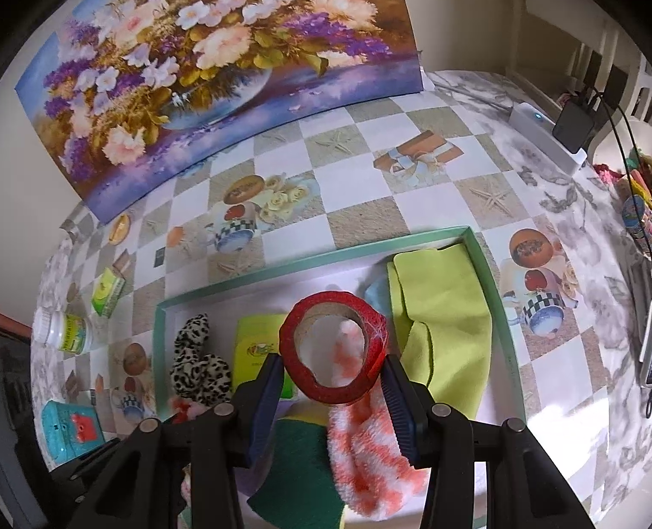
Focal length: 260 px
how far past the spot at (233,321) is the spot at (125,176), depth-wise
Answer in a sentence. Answer: The depth of the spot at (125,176) exceeds that of the spot at (233,321) by 9.5 cm.
Which is further into the scene, the spot at (156,113) or the spot at (232,286)? Answer in a sentence. Answer: Between the spot at (232,286) and the spot at (156,113), the one that lies farther from the camera is the spot at (156,113).
Camera distance of the spot at (480,363)? Answer in a sentence. Answer: Looking through the camera, the spot at (480,363) is about 11.9 cm away.
